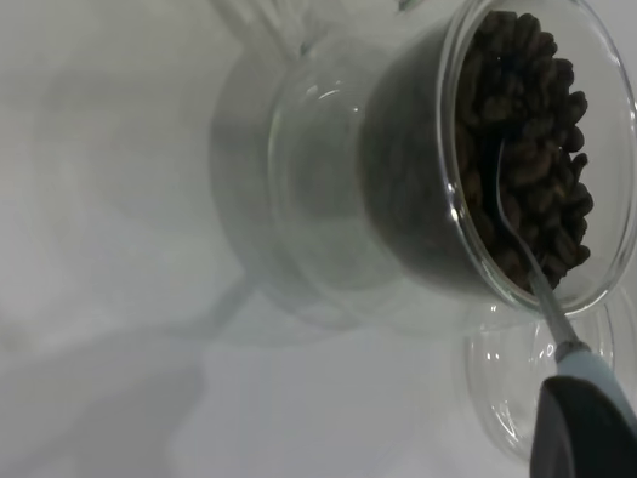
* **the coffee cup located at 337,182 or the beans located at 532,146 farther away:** coffee cup
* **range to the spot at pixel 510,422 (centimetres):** 30.1
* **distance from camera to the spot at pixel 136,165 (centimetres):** 21.1
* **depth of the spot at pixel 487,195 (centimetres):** 19.0
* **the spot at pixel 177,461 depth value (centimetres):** 21.0
